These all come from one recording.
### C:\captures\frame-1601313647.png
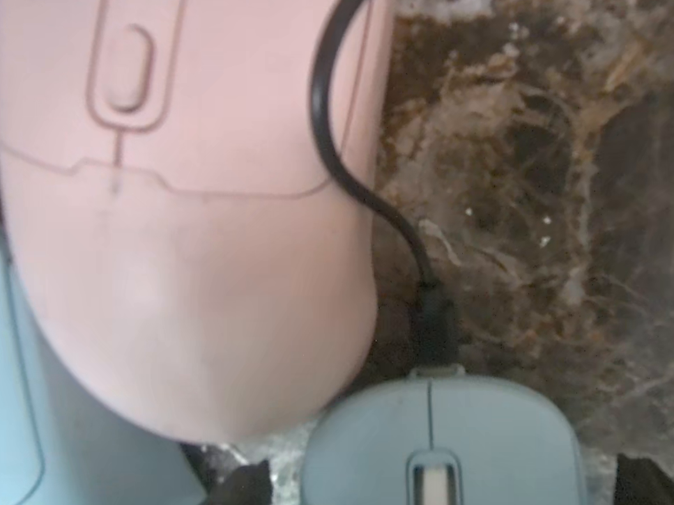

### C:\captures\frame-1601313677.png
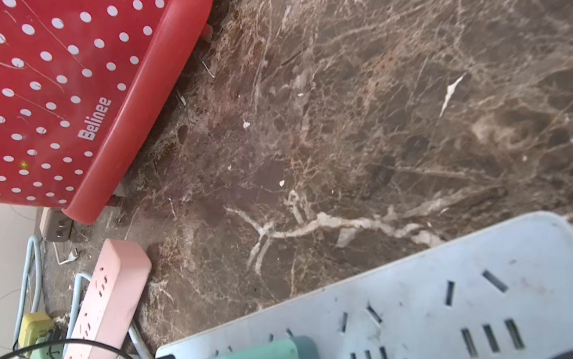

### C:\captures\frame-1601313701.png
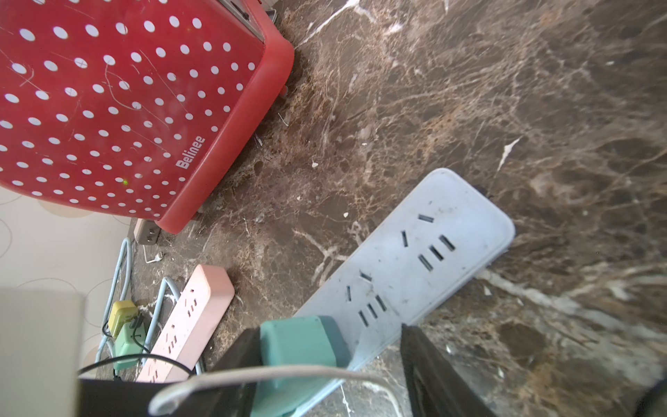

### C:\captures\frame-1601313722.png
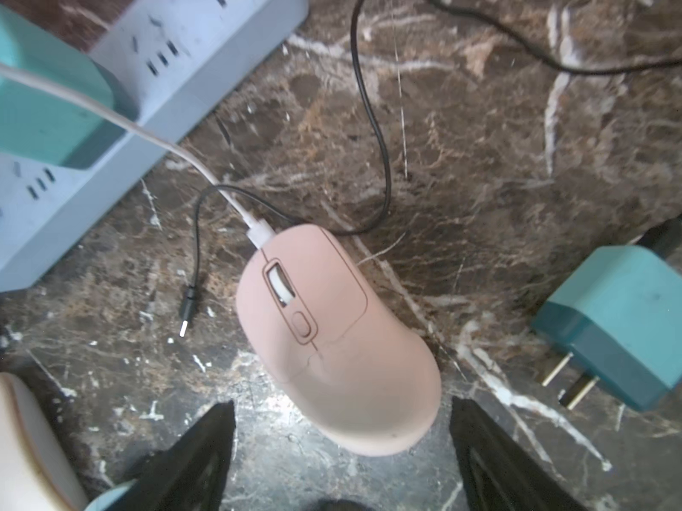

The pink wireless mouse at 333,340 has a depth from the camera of 111 millimeters.
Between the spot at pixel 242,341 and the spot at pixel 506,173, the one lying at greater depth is the spot at pixel 242,341.
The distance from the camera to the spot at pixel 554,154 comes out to 131 millimeters.
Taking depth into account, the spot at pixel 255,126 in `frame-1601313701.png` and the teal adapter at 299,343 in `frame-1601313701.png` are 210 millimeters apart.
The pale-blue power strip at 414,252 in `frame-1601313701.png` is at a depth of 113 millimeters.
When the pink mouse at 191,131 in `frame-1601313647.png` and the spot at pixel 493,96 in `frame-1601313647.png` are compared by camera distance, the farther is the spot at pixel 493,96 in `frame-1601313647.png`.
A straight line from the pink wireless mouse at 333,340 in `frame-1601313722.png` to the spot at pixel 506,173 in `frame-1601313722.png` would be 107 millimeters long.
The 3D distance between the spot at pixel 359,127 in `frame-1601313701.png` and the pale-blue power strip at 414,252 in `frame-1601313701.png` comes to 108 millimeters.
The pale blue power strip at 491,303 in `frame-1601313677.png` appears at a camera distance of 104 millimeters.
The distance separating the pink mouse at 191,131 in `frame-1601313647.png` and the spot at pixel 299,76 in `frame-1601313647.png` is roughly 15 millimeters.
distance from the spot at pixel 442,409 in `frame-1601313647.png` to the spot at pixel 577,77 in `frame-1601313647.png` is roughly 64 millimeters
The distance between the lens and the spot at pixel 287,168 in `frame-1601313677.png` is 193 millimeters.
